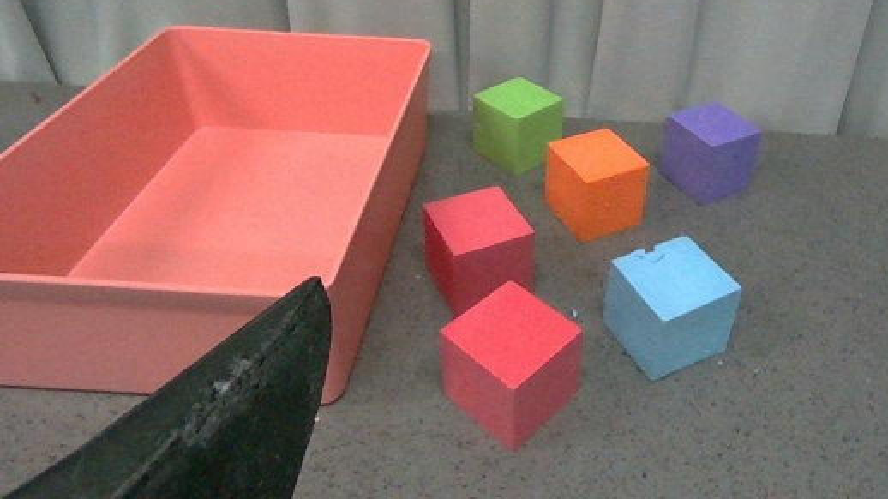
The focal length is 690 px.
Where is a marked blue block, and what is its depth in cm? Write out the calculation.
Position in the image: (672, 299)
Opposite edges: (610, 330), (732, 279)
Size in the image = sqrt((732 - 610)^2 + (330 - 279)^2) = 132 px
Real size: about 8.8 cm
Distance from the camera = focal length * real size / size in the image = 690 * 8.8 / 132 = 46.0 cm
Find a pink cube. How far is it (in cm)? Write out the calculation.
Position in the image: (511, 354)
Opposite edges: (463, 312), (559, 408)
Size in the image = sqrt((559 - 463)^2 + (408 - 312)^2) = 136 px
Real size: about 8.1 cm
Distance from the camera = focal length * real size / size in the image = 690 * 8.1 / 136 = 41.1 cm
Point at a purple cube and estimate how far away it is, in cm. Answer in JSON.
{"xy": [710, 144], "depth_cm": 57.5}
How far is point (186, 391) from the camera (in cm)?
7.3
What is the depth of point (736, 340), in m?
0.473
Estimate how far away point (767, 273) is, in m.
0.536
